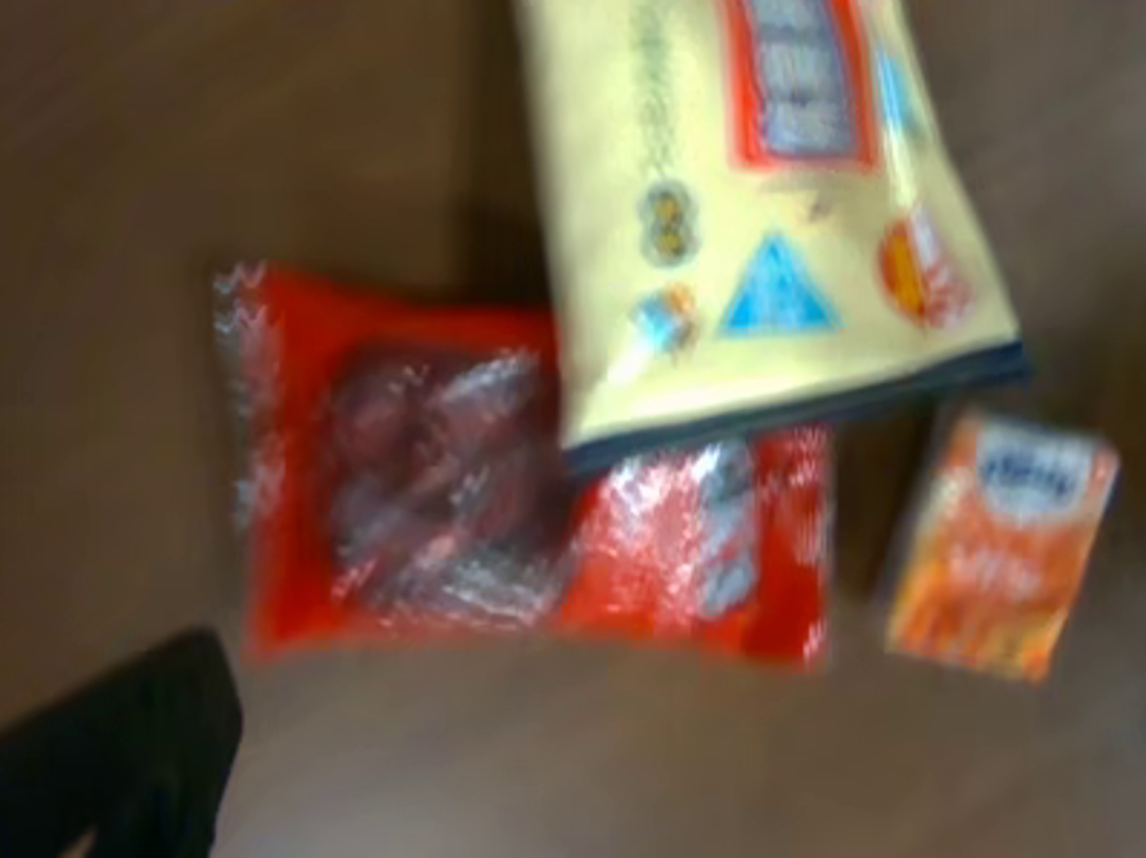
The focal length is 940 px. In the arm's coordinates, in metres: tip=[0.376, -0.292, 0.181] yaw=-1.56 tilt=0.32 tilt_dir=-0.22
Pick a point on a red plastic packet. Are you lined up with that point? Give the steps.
Red plastic packet: at (421, 531)
Where the gripper would land: (655, 387)
Error right in the picture ~ -0.064 m
Error up in the picture ~ -0.042 m
Picture right, in the arm's axes = (cos(yaw), sin(yaw)) = (cos(-1.56), sin(-1.56)) = (0.011, -1.000)
Picture up, in the arm's axes = (-sin(yaw), cos(yaw)) = (1.000, 0.011)
Move = error right * picture right + error up * picture up = -0.064 * (0.011, -1.000) + (-0.042) * (1.000, 0.011) = (-0.043, 0.064) m
Goal = tip + move = (0.376, -0.292) + (-0.043, 0.064) = (0.333, -0.228) m
Length of the move = sqrt((-0.043)**2 + 0.064**2) = 0.077 m
Lined up (within 0.02 m)? 0.077 >= 0.02, so no
